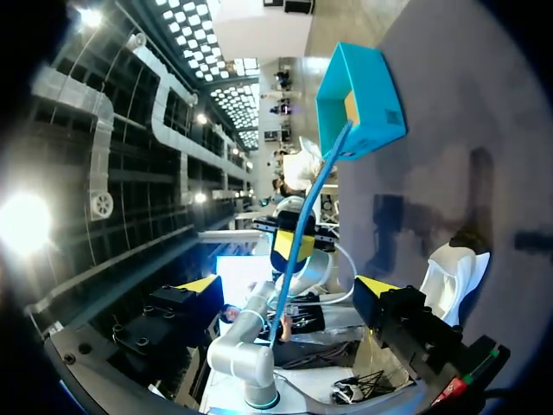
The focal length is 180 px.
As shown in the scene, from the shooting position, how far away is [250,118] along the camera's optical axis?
23.744ft

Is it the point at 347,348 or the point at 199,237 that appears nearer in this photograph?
the point at 347,348

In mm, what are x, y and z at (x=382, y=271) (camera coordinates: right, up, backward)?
(311, -197, -526)

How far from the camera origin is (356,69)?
336 millimetres

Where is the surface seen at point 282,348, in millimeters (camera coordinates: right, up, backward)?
(-94, -2173, -2316)

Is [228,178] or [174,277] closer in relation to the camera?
[174,277]

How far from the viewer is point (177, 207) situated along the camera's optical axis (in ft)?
18.120

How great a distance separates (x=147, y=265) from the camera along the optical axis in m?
3.940

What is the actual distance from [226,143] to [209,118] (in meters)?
1.487

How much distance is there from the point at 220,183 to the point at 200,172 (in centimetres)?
115.2

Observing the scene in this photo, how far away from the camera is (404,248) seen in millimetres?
411

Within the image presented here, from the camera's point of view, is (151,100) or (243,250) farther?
(243,250)

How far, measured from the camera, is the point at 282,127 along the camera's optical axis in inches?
269.63

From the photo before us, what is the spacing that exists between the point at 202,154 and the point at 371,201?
24.264ft

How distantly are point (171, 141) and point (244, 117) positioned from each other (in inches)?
142.83

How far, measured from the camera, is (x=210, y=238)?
6.424 meters

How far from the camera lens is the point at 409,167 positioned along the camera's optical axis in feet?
1.215
